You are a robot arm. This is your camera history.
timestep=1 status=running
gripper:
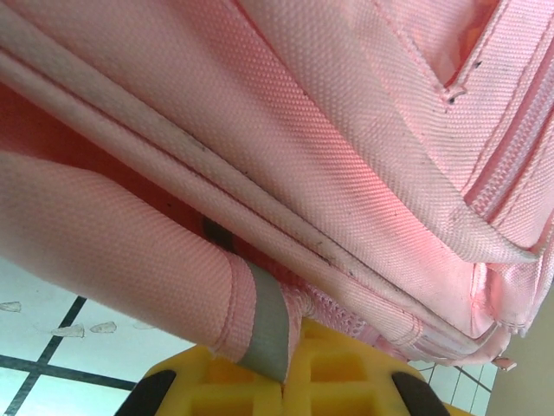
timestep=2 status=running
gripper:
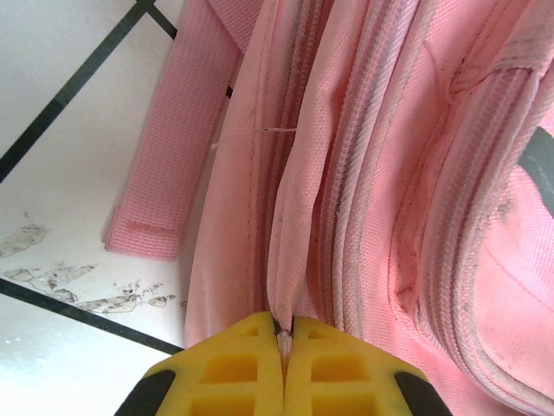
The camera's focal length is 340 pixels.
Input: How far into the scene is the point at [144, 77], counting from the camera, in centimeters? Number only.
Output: 12
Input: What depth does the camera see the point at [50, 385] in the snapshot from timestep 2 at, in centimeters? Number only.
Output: 11
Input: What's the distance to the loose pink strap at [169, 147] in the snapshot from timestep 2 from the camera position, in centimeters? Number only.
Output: 13
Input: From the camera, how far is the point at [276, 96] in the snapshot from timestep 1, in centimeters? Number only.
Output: 6
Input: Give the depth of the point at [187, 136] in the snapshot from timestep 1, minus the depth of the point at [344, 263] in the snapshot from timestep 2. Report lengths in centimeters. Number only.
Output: -3
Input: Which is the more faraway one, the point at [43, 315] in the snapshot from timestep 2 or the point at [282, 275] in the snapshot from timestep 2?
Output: point at [43, 315] in the snapshot from timestep 2
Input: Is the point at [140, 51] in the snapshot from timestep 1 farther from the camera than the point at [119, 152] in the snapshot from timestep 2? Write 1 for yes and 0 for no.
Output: 0
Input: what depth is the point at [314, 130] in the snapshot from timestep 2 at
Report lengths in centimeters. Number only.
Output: 8
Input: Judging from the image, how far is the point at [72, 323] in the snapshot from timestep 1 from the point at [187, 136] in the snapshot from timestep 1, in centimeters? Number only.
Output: 12
